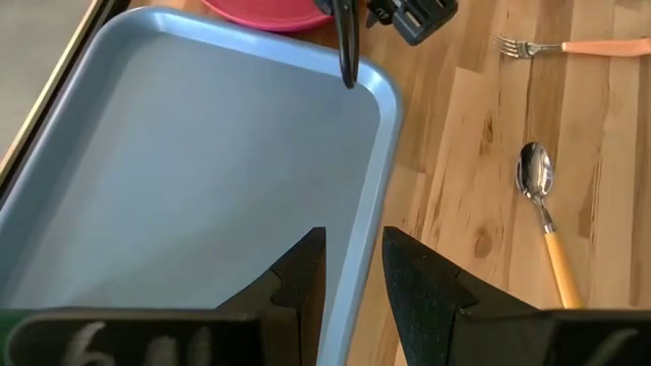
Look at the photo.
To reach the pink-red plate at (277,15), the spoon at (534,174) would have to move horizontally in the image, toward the left.
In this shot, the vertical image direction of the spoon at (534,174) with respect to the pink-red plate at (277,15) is down.
